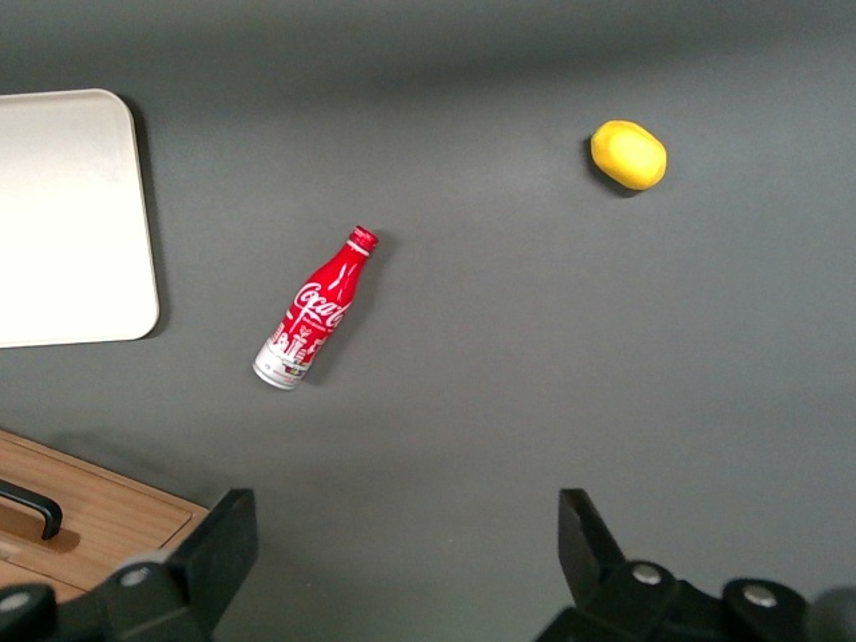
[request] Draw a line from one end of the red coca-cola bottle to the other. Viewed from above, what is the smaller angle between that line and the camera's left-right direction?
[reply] 54°
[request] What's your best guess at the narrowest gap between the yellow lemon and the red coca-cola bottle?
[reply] 9 in
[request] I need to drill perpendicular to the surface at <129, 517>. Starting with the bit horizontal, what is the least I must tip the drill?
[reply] 2°
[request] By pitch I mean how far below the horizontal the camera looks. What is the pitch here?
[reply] 82°
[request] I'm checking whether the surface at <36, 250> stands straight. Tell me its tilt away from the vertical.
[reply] 90°
